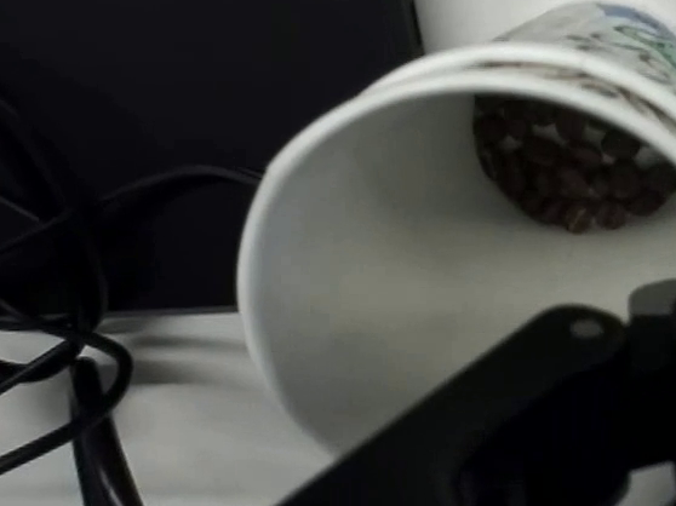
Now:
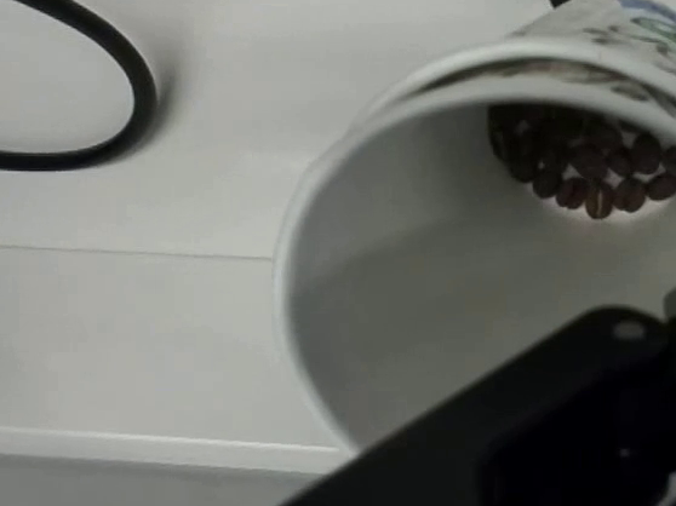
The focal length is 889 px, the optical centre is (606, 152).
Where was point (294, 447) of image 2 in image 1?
out of view
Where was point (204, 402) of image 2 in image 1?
out of view
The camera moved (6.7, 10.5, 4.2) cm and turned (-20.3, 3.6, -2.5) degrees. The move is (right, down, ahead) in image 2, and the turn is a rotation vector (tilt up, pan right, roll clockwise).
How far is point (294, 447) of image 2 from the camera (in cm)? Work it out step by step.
Same point in image 1: out of view, so can't triangulate
Depth ≈ 37.0 cm
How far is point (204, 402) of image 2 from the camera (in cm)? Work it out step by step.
Same point in image 1: out of view, so can't triangulate
Depth ≈ 38.7 cm
